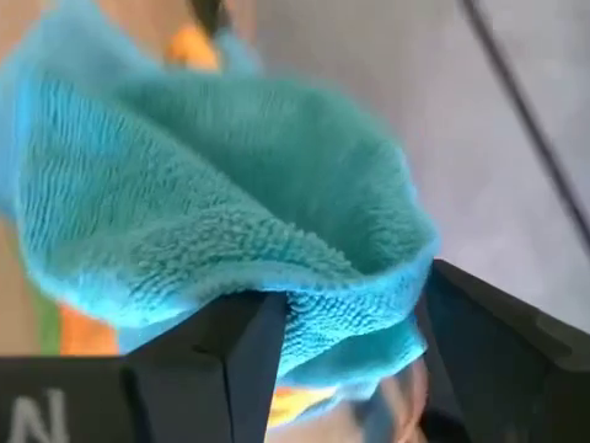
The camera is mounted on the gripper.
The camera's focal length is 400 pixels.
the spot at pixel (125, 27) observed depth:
293 millimeters.
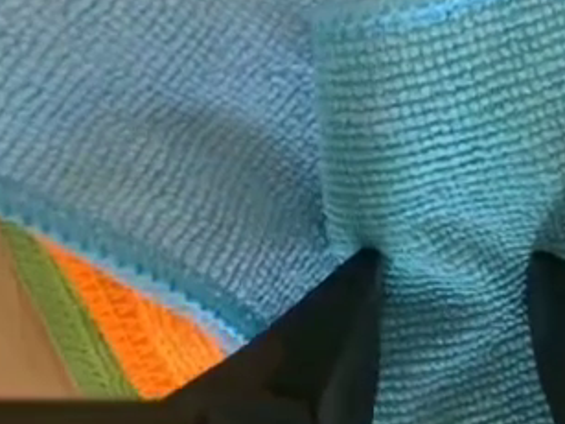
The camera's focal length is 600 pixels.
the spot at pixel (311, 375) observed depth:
67 millimeters.
